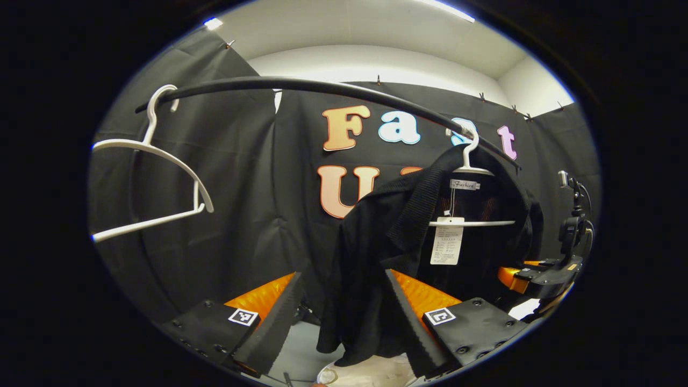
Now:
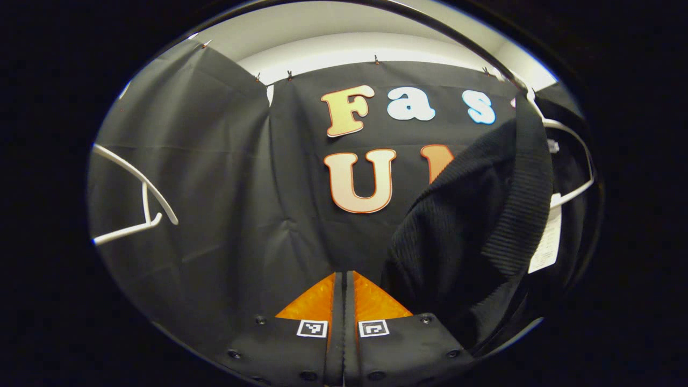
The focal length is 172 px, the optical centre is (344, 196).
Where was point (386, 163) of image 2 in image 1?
[370, 179]
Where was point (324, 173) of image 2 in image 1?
[316, 181]
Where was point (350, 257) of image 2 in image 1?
[328, 255]
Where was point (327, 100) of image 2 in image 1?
[327, 116]
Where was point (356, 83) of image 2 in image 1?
[356, 102]
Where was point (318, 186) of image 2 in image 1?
[309, 192]
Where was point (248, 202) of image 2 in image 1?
[247, 199]
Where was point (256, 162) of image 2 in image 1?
[258, 164]
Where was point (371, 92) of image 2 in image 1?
[367, 113]
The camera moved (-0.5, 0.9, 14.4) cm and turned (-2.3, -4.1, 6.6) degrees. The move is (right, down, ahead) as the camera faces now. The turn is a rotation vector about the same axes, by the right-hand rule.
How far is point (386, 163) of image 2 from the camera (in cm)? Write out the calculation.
In image 1: (370, 179)
Lens distortion: small
Corrected for the turn = (370, 179) rotated by (2.3, 4.1, -6.6) degrees = (380, 168)
Disparity in x = 380 - 386 = -6 px, too small to triangulate
Depth ~ 78.7 cm
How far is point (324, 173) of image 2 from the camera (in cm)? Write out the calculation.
In image 1: (316, 181)
Lens distortion: small
Corrected for the turn = (316, 181) rotated by (2.3, 4.1, -6.6) degrees = (326, 177)
Disparity in y = 177 - 173 = 4 px, too small to triangulate
Depth ~ 90.4 cm
